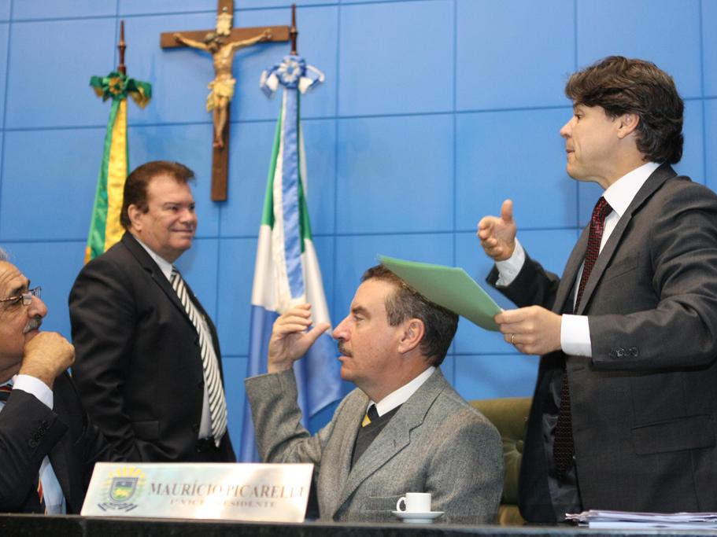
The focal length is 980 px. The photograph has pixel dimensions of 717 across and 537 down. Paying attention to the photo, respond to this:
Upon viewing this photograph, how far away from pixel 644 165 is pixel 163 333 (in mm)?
1748

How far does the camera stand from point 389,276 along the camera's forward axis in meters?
2.54

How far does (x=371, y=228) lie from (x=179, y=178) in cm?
100

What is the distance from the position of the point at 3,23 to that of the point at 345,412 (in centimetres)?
333

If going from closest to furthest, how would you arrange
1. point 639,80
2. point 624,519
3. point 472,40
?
1. point 624,519
2. point 639,80
3. point 472,40

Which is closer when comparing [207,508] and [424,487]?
[207,508]

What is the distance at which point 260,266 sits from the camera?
4.14 meters

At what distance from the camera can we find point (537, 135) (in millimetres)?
4273

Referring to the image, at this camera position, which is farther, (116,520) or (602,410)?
(602,410)

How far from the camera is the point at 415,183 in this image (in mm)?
4363

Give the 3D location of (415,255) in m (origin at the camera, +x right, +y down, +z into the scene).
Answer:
(0.25, -0.06, 4.31)

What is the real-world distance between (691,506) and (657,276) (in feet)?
1.61

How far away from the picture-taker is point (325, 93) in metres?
4.52

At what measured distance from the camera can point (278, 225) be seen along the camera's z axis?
13.7ft

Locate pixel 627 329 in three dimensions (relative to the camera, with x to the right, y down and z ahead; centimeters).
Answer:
(53, 12, 192)

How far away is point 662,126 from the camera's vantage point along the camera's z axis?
235 cm

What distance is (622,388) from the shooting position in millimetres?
2125

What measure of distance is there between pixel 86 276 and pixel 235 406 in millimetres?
1230

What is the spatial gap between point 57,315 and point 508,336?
10.3 feet

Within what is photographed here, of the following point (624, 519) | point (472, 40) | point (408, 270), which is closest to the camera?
point (624, 519)

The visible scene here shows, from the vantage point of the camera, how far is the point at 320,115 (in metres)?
4.52

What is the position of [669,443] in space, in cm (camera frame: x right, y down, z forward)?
(66, 37, 207)

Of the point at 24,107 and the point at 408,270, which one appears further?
the point at 24,107
